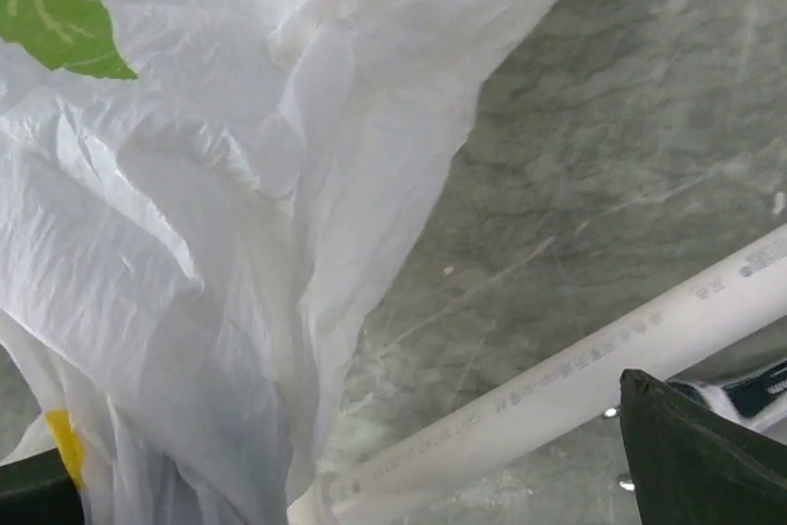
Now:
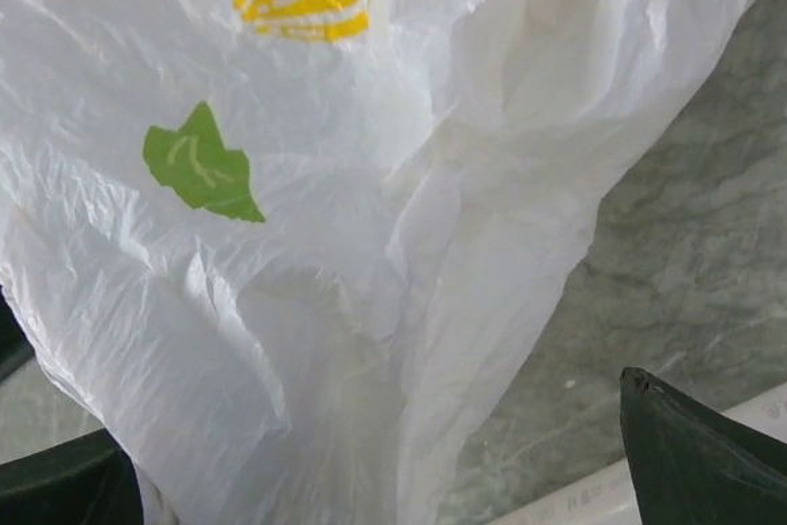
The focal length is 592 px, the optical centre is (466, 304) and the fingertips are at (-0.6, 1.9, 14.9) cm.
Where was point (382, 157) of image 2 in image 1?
[264, 10]
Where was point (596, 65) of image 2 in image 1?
out of view
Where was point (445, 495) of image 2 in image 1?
[345, 376]
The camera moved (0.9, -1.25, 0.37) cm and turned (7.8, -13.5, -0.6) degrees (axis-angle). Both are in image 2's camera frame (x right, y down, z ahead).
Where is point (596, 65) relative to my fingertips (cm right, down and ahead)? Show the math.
In image 1: out of view, so can't triangulate
Depth: about 17.2 cm
Right of the camera = (x - centre x) * depth / focal length = (596 - 466) * 17.2 / 592 = 3.8 cm
Down from the camera = (y - centre y) * depth / focal length = (65 - 304) * 17.2 / 592 = -6.9 cm
From the fingertips = (right, down, depth) - fingertips = (3.8, -6.9, 17.2) - (-0.6, 1.9, 14.9) = (4.4, -8.8, 2.3) cm
Between the fingers? no
